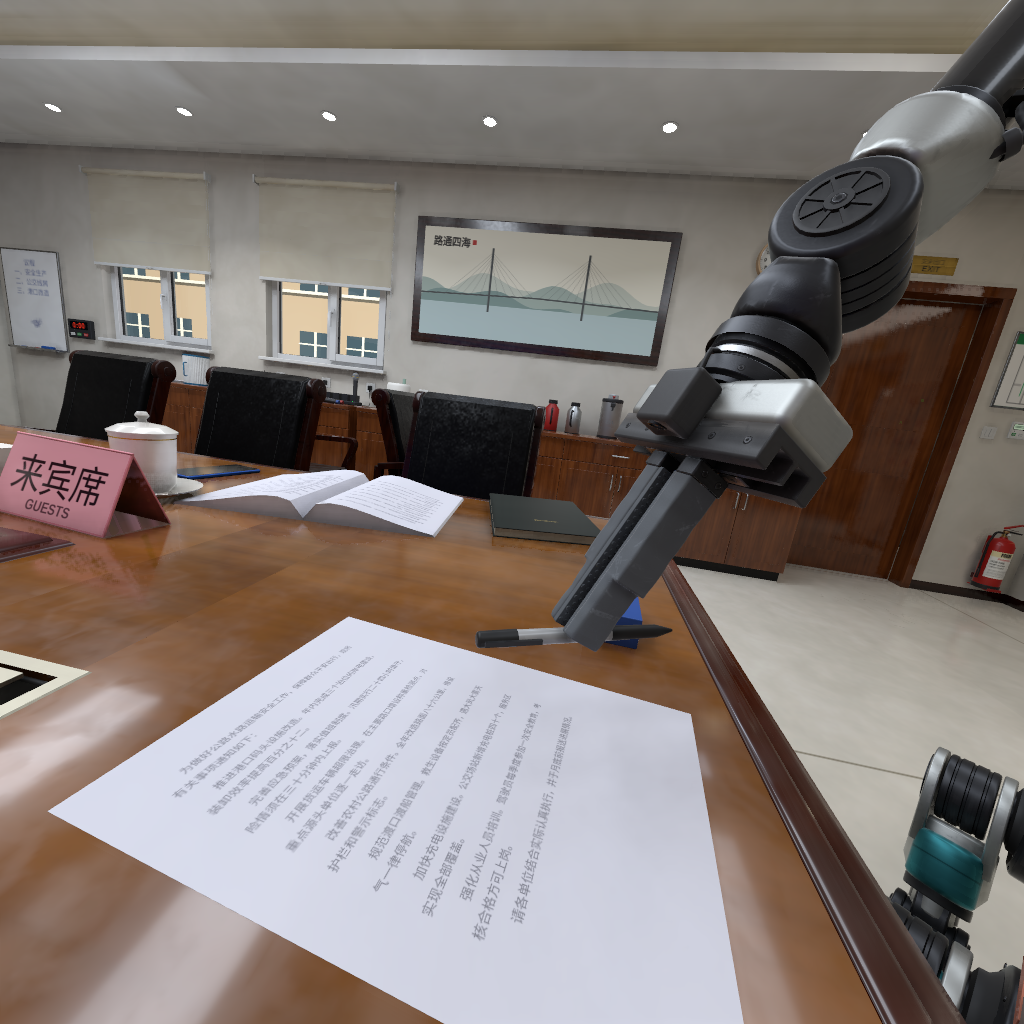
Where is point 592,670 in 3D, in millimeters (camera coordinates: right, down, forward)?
(67, 132, 354)

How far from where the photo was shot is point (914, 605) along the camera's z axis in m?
2.988

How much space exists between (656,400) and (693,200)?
148.72 inches

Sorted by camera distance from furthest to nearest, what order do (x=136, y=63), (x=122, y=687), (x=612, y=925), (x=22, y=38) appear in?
(x=22, y=38)
(x=136, y=63)
(x=122, y=687)
(x=612, y=925)

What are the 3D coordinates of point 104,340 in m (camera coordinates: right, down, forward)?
(-3.871, -1.629, 4.032)

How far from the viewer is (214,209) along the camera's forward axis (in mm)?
3662

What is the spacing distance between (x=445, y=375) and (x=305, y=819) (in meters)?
3.704

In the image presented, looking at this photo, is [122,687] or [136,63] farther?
[136,63]

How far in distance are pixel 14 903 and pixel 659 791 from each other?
28.4cm

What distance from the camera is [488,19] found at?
2.310 m

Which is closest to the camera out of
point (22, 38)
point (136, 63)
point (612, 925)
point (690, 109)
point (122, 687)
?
point (612, 925)

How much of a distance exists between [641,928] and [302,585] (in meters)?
0.389

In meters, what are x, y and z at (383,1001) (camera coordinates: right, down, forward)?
(-0.044, 0.168, 0.145)

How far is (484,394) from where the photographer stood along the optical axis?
11.851 feet

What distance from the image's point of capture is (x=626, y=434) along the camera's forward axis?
0.301 metres

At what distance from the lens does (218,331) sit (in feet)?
12.766

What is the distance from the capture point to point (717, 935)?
0.177 metres

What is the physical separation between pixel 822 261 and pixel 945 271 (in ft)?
13.683

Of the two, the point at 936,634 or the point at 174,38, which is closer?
the point at 936,634

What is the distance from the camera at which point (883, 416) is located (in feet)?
10.746

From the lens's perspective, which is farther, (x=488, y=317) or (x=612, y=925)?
(x=488, y=317)

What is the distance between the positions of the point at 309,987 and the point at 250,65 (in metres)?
3.969

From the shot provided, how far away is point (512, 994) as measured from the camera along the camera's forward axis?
15.1 cm
